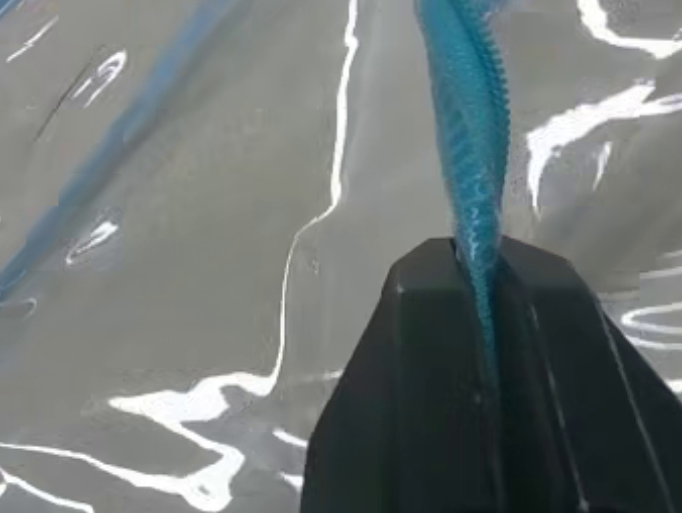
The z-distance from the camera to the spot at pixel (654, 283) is 4.9 in.
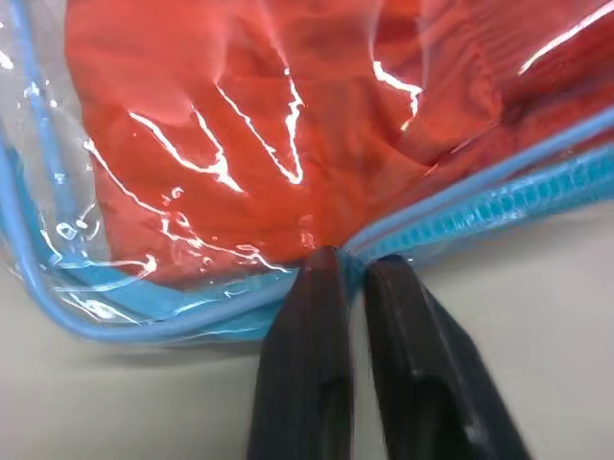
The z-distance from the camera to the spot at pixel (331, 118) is 4.4 in.
